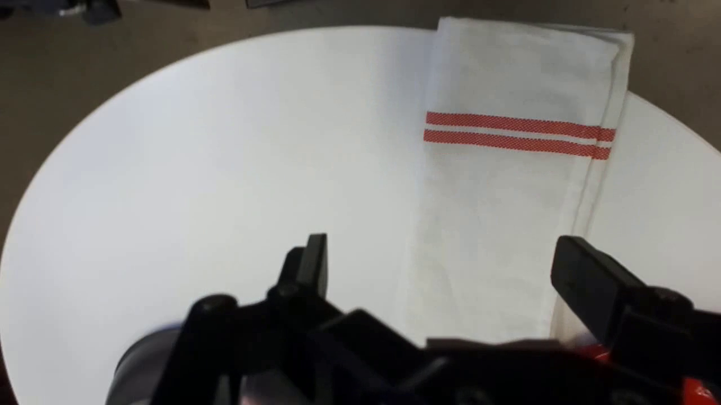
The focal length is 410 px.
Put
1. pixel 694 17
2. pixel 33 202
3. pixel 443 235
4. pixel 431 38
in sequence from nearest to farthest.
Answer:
pixel 431 38 → pixel 443 235 → pixel 33 202 → pixel 694 17

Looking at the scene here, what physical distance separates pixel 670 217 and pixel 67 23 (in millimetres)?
1381

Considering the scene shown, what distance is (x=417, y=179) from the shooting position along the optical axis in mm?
353

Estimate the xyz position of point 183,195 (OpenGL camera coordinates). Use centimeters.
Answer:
(-16.6, 0.7, -38.7)

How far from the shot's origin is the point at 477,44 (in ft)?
1.010

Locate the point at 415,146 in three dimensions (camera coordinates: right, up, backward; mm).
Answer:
(45, 47, -343)

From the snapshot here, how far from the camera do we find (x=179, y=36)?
108.4 centimetres

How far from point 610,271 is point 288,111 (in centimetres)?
27.4

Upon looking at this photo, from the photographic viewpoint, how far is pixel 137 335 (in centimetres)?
46.4

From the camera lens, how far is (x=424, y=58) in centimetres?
31.6

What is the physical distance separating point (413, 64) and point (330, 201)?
0.448ft

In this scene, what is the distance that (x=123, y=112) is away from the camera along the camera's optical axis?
361 millimetres

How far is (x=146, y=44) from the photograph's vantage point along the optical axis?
110.1cm

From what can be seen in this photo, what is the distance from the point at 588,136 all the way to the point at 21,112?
148.4 cm

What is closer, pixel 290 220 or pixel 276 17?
pixel 290 220

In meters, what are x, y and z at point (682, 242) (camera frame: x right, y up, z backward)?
(0.268, -0.033, -0.344)

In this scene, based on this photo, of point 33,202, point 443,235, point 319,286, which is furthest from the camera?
point 33,202

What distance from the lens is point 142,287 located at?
436mm

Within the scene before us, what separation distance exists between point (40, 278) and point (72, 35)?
956 millimetres

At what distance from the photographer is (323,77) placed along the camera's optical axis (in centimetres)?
33.0

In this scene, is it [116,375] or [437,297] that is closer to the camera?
[437,297]

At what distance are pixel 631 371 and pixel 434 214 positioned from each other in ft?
0.930

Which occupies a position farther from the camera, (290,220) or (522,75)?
(290,220)
